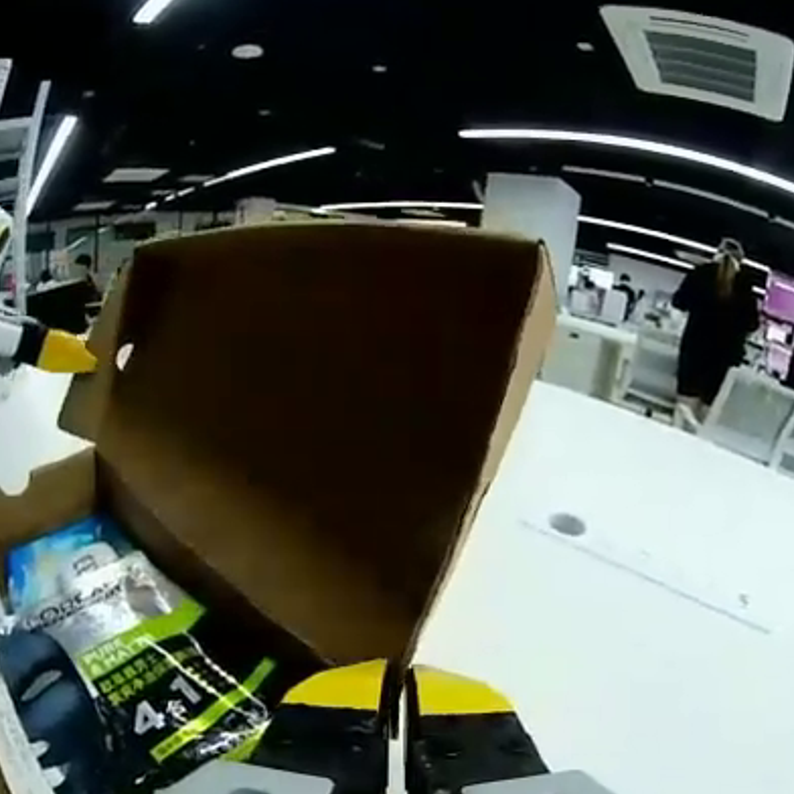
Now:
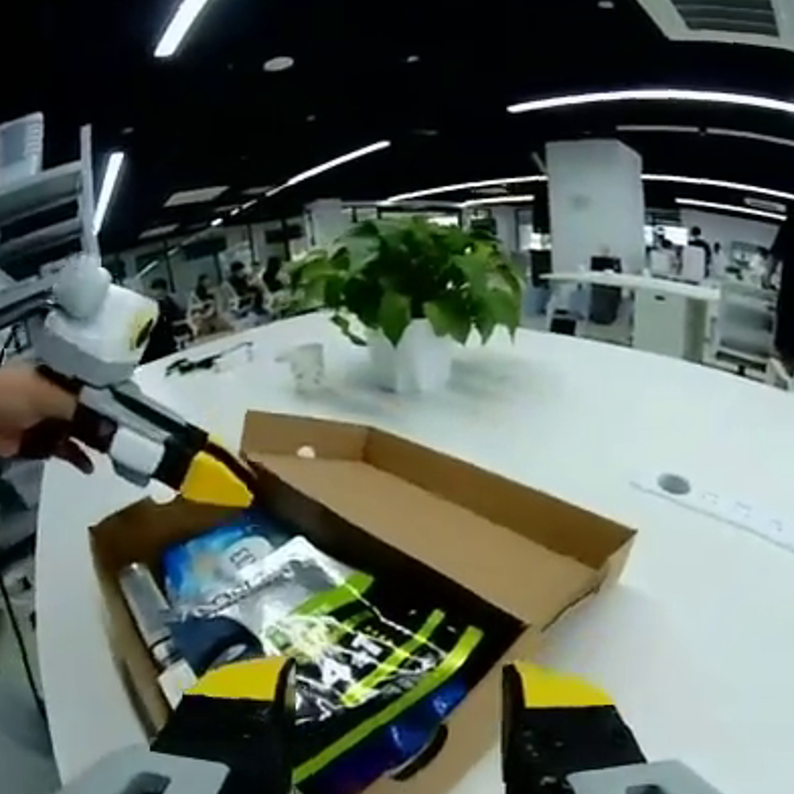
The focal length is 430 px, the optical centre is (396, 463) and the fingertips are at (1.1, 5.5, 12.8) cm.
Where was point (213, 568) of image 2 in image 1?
[55, 573]
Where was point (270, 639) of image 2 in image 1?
[86, 668]
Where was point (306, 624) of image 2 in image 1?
[126, 656]
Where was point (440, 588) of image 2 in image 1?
[265, 632]
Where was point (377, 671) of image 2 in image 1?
[194, 723]
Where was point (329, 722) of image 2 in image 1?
[141, 777]
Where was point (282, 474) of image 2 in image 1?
[128, 476]
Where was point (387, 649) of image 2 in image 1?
[209, 697]
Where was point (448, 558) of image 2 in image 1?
[276, 596]
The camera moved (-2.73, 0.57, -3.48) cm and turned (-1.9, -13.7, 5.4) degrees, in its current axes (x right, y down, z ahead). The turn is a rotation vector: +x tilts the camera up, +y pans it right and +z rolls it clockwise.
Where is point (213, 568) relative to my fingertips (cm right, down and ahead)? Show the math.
Match in image 1: (55, 573)
Lens distortion: too large to triangulate
Depth by eye ≈ 31.7 cm
Right of the camera ≈ -14.7 cm
Down from the camera ≈ 8.4 cm
Offset = (right, down, depth) − fingertips = (-14.7, 8.4, 31.7) − (1.1, 5.5, 12.8) = (-15.8, 2.9, 18.9) cm
Would the fingertips close on that exact spot? no
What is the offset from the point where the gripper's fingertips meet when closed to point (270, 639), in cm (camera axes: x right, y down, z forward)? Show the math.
Match in image 1: (86, 668)
Lens distortion: too large to triangulate
Depth by eye ≈ 20.5 cm
Right of the camera ≈ -6.6 cm
Down from the camera ≈ 9.2 cm
Offset = (right, down, depth) − fingertips = (-6.6, 9.2, 20.5) − (1.1, 5.5, 12.8) = (-7.7, 3.7, 7.7) cm
Would the fingertips close on that exact spot? no
